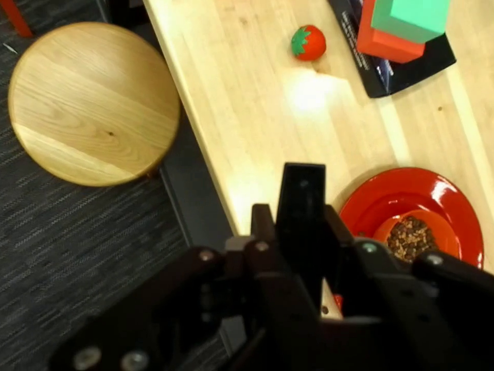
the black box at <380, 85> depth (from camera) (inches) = 20.4
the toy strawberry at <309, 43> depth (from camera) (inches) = 19.2
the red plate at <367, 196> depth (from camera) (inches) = 20.9
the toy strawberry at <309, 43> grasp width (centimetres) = 4.6
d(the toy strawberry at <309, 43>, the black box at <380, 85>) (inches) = 4.7
